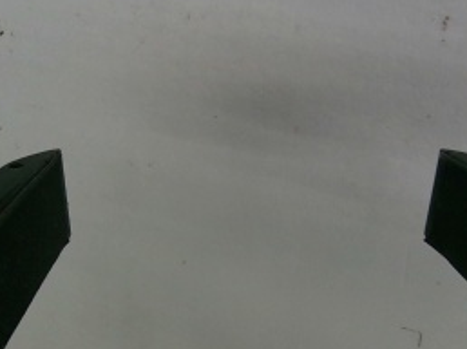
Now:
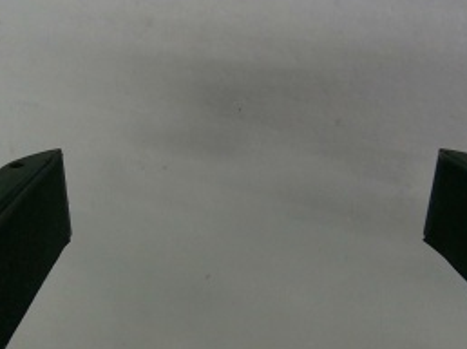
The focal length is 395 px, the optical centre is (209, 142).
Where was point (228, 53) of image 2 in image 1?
[208, 69]
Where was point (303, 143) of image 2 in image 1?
[268, 147]
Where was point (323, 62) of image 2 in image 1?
[286, 79]
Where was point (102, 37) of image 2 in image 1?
[102, 51]
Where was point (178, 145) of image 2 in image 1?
[163, 146]
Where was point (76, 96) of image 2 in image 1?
[77, 101]
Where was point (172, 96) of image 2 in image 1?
[160, 104]
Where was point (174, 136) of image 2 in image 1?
[160, 138]
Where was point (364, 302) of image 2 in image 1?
[318, 286]
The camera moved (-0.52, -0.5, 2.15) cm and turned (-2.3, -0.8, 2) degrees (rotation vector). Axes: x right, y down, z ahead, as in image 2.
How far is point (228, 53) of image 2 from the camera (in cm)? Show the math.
Same point in image 1: (208, 69)
Lens distortion: small
Without the rotation = (208, 69) rotated by (2.3, 0.8, -2) degrees = (211, 52)
Disparity in x = 211 - 228 = -17 px
Pixels from centre = 211 - 209 = 2 px
Depth = (focal length × move right - pixels from centre × move ahead) / disparity = (395 × (-0.52) - 2 × 2.15) / (-17) = (-205.4 - 4.3) / (-17) = -209.7 / (-17) = 12.3 cm
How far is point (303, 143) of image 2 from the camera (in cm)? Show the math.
Same point in image 1: (268, 147)
Lens distortion: small
Without the rotation = (268, 147) rotated by (2.3, 0.8, -2) degrees = (274, 129)
Disparity in x = 274 - 303 = -29 px
Pixels from centre = 274 - 209 = 65 px
Depth = (focal length × move right - pixels from centre × move ahead) / disparity = (395 × (-0.52) - 65 × 2.15) / (-29) = (-205.4 - 139.75) / (-29) = -345.15 / (-29) = 11.9 cm
